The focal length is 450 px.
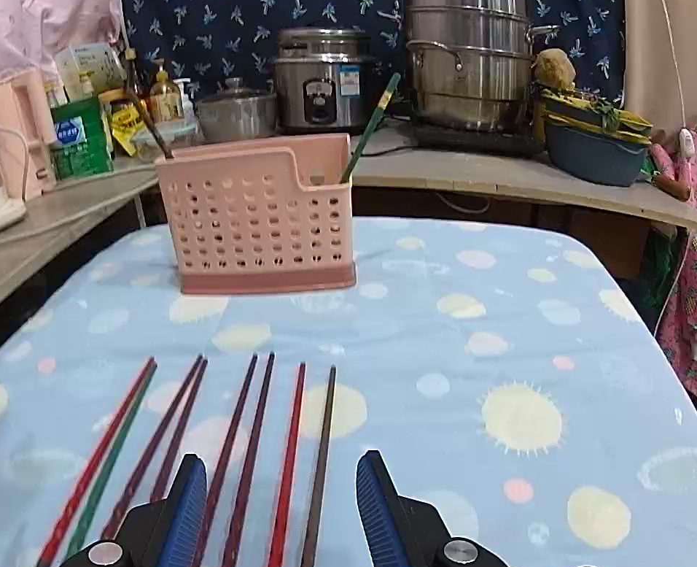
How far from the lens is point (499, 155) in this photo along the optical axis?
2.931 feet

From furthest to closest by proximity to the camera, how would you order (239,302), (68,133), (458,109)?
(458,109) → (68,133) → (239,302)

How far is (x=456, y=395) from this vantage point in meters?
0.32

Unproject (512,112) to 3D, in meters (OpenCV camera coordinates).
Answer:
(0.353, -0.367, 0.867)

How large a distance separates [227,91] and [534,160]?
2.267 feet

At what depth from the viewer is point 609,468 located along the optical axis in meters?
0.25

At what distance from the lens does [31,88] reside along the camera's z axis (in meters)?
0.60

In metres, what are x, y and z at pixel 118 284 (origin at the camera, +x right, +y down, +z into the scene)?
(-0.270, -0.006, 0.487)

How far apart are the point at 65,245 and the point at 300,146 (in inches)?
12.58

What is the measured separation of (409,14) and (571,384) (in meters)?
0.82

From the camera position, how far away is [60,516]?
0.22 meters

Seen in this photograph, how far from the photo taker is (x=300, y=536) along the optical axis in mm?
219

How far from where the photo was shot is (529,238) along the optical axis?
580mm

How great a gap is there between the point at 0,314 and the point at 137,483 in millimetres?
345

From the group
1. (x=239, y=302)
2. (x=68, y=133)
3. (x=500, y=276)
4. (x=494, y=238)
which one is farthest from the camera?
(x=68, y=133)

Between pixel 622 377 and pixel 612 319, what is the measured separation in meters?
0.10

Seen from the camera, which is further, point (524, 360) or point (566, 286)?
point (566, 286)

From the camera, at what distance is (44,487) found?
234mm

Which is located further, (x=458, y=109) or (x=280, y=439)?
(x=458, y=109)

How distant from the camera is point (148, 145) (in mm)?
880

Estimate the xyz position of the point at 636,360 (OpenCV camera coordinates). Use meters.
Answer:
(0.265, 0.057, 0.348)

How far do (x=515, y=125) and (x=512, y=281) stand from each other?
1.878 feet
